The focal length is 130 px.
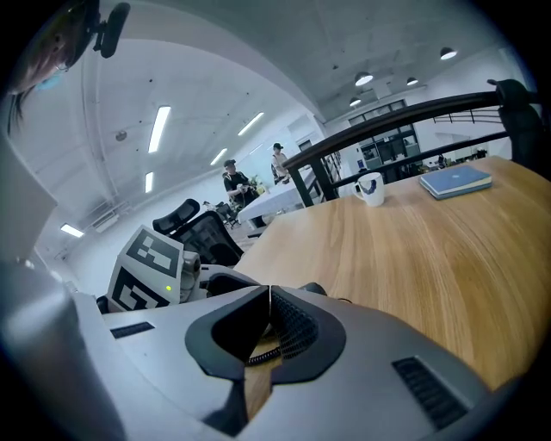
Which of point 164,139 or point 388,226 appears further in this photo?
point 164,139

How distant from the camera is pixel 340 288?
0.707ft

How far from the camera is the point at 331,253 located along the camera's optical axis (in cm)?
30.8

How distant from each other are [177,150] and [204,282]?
16.638ft

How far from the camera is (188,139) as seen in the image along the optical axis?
3239mm

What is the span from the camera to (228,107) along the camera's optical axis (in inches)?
114.85

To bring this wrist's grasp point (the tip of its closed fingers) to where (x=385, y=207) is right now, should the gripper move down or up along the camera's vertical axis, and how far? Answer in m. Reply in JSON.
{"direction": "up", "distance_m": 0.093}

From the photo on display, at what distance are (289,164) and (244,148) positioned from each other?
16.089 ft

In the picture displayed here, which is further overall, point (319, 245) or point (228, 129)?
point (228, 129)

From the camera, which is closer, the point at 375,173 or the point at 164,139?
the point at 375,173

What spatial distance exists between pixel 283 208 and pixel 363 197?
108.0 cm

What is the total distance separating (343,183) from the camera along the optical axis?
2.162 feet

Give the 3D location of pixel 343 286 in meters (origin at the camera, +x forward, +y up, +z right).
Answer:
(0.217, -0.127, 0.130)

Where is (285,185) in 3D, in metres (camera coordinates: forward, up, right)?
(1.678, 0.455, 0.133)

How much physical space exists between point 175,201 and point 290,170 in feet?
16.216

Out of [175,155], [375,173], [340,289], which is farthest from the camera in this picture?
[175,155]

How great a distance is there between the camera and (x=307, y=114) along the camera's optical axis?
355.2 cm

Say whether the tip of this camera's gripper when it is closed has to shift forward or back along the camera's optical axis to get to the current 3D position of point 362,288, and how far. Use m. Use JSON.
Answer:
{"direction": "forward", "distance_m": 0.085}

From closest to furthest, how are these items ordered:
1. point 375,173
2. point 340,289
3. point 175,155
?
point 340,289 → point 375,173 → point 175,155

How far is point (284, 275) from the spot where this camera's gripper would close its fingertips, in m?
0.243

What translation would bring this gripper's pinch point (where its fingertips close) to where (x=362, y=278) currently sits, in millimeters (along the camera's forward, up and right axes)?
(100, -57, 170)

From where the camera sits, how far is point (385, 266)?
0.643 ft

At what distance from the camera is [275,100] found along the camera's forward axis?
335.1 centimetres

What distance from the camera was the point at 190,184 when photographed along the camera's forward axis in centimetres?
444.7

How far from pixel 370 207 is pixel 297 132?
4845 millimetres

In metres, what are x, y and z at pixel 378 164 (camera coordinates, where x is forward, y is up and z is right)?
(4.696, 2.525, 4.635)

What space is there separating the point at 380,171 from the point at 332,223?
43.9 cm
